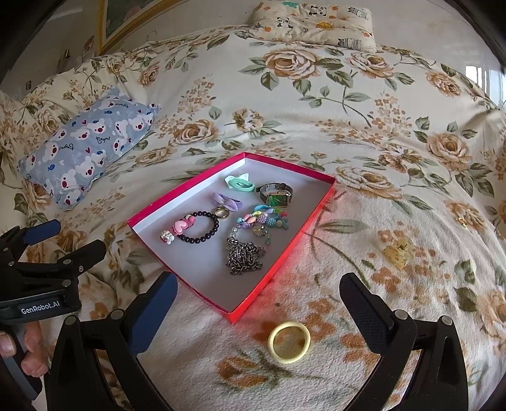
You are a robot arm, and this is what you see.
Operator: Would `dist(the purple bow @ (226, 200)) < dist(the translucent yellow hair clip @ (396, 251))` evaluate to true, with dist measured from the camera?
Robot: no
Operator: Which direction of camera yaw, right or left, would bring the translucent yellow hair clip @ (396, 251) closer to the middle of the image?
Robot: right
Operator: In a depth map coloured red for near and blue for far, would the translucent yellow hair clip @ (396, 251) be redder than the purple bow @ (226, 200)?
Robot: yes
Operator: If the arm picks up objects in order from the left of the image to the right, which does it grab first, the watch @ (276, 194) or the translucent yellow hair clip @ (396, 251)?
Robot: the watch
